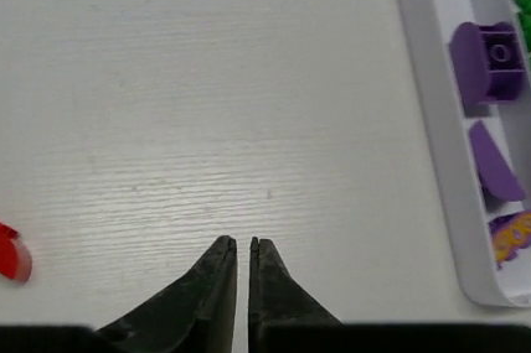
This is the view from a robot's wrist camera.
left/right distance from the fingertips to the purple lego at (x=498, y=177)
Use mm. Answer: right by 169 millimetres
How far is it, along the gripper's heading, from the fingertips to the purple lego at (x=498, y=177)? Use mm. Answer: 142 millimetres
